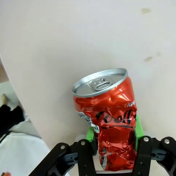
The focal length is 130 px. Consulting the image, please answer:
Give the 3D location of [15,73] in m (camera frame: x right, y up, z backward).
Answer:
(-0.094, 0.019, -0.154)

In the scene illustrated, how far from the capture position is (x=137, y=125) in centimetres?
11.8

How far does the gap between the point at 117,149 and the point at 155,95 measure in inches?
3.54

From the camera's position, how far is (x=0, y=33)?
0.461ft

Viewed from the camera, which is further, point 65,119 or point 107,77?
point 65,119

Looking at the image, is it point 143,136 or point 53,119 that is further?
point 53,119

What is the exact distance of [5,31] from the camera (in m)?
0.139

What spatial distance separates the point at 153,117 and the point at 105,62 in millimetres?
97

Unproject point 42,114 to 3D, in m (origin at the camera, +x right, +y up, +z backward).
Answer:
(-0.061, -0.035, -0.168)

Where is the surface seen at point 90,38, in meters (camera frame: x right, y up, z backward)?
(0.003, 0.055, -0.140)

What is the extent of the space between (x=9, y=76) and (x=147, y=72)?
0.575ft

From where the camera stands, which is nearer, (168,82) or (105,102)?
(105,102)

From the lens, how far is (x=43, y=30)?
0.139 m

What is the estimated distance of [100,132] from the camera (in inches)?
4.21

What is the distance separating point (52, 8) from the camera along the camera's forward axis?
0.430 feet

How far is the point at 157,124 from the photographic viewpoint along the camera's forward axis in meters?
0.165

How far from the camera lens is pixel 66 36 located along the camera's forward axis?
140 mm

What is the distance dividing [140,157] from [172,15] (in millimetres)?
161

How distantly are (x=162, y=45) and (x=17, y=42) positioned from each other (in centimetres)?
17.8

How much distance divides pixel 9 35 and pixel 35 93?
83 millimetres

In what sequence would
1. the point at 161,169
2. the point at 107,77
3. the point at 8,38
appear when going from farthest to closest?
the point at 161,169
the point at 8,38
the point at 107,77

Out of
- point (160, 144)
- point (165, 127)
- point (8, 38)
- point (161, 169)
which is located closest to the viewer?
point (160, 144)

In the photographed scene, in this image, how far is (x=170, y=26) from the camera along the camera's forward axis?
0.129 metres
